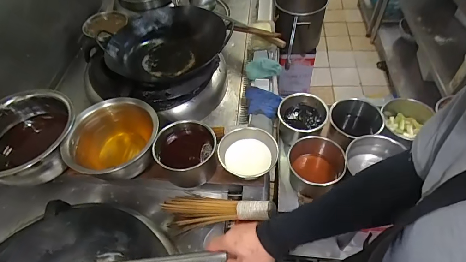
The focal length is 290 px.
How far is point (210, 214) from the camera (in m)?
0.739
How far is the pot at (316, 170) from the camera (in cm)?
83.5
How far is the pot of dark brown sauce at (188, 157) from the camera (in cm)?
83.5
